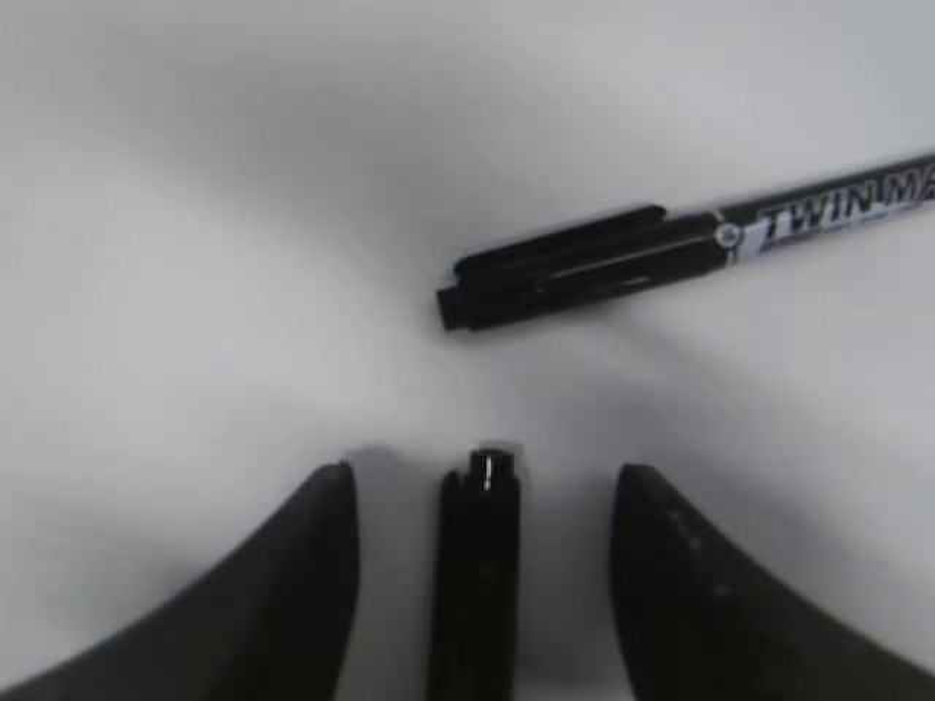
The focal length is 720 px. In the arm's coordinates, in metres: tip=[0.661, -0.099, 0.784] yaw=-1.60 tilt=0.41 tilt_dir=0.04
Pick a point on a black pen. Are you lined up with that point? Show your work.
Black pen: at (640, 249)
Where the gripper would land: (481, 515)
Offset right in the image ~ 0.028 m
Offset up in the image ~ 0.045 m
Image right, in the arm's axes = (cos(yaw), sin(yaw)) = (cos(-1.60), sin(-1.60)) = (-0.029, -1.000)
Image up, in the arm's axes = (-sin(yaw), cos(yaw)) = (1.000, -0.029)
Move = offset right * image right + offset up * image up = 0.028 * (-0.029, -1.000) + 0.045 * (1.000, -0.029) = (0.044, -0.029) m
Target = tip + move = (0.661, -0.099) + (0.044, -0.029) = (0.705, -0.128) m
Length of the move = sqrt(0.044**2 + (-0.029)**2) = 0.053 m
Lined up (within 0.02 m)? 0.053 >= 0.02, so no
